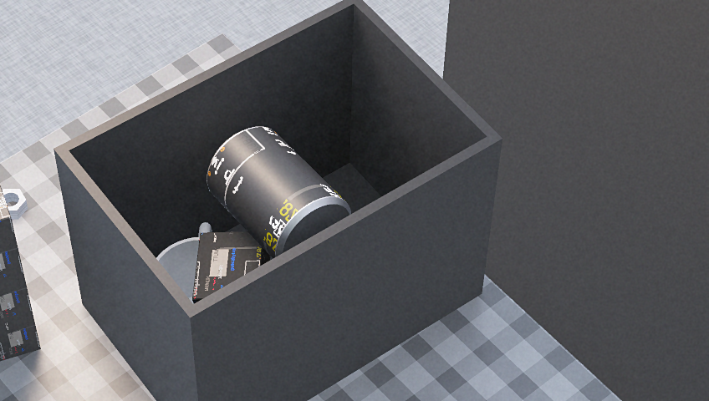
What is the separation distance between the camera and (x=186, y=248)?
4.963 ft

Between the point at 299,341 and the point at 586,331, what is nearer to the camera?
the point at 299,341

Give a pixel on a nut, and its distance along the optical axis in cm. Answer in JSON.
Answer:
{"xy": [17, 198], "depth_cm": 163.6}

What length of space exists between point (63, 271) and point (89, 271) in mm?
110

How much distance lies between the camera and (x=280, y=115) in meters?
1.55

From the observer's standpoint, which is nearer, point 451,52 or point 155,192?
point 155,192

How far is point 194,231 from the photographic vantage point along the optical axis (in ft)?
5.21

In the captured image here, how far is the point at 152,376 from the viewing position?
148.2cm

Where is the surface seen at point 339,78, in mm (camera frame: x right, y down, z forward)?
(-14, -109, 1567)

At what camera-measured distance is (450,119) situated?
4.773 ft

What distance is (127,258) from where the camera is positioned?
1.37 m

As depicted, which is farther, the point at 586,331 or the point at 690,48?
the point at 586,331

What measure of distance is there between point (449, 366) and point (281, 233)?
245 millimetres

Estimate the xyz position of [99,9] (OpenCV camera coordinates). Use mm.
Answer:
(-397, -297, 2718)

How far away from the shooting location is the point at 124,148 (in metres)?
1.44

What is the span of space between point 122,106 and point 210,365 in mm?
428

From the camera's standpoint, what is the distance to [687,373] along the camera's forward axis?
2081 millimetres

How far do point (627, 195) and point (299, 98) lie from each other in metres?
0.57
